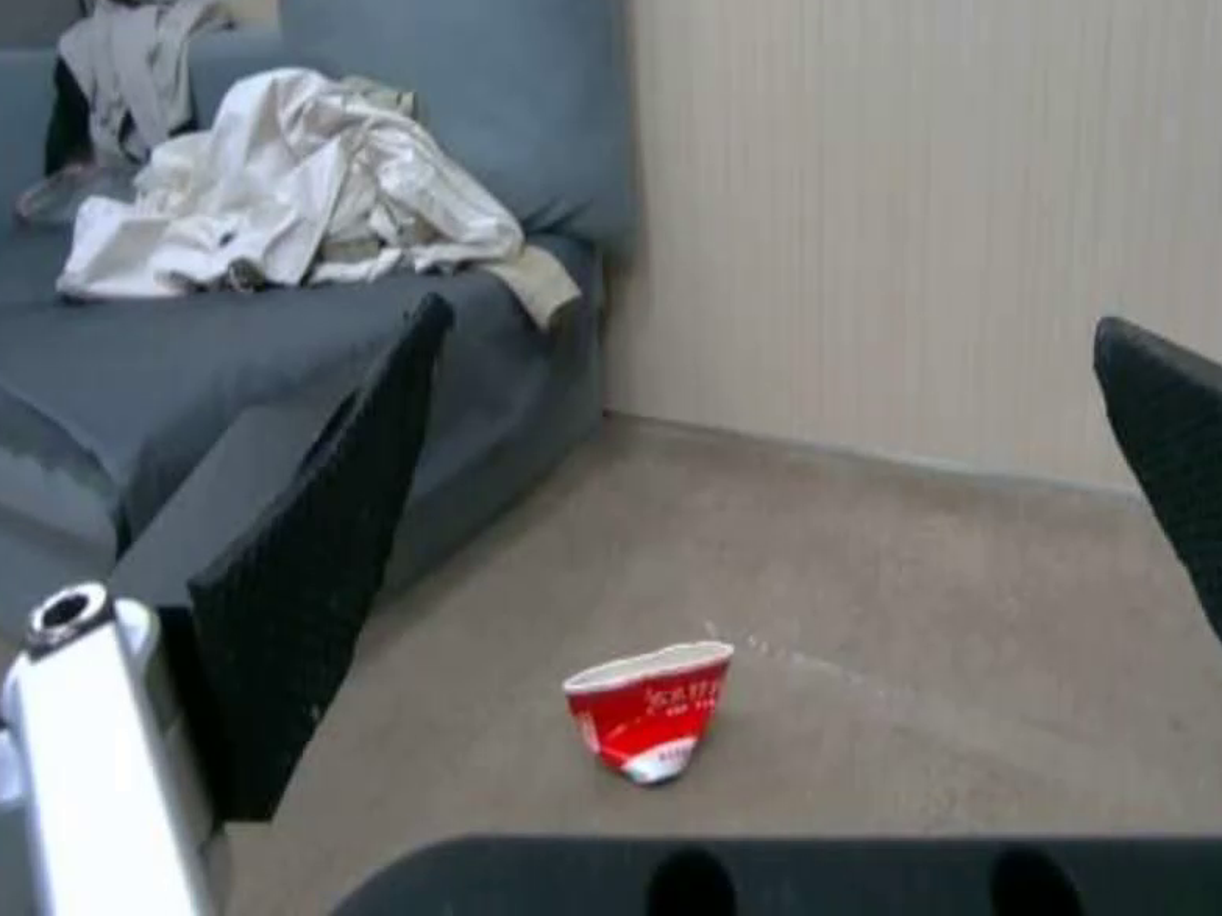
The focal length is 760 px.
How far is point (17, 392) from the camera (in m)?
0.740
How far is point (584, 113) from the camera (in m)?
1.153
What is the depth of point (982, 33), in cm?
100.7
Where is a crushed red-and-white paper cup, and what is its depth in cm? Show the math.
Pixel: (650, 715)
Edges: (582, 735), (720, 700)
Apparent size = √((720 - 582)² + (735 - 700)²) = 142 px
Real size ≈ 13.1 cm
Depth = focal length · real size / apparent size = 760 · 13.1 / 142 = 70.1 cm
